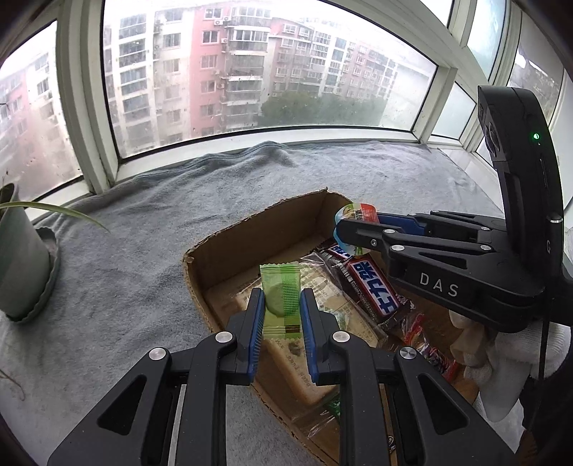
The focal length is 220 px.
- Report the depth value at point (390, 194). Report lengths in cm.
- 35.7cm
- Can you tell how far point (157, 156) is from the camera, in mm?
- 300mm
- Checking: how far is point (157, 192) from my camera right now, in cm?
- 26.7cm
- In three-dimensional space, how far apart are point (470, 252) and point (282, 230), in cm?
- 16.7cm
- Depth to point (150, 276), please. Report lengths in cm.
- 19.7cm
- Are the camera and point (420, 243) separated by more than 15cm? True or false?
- False
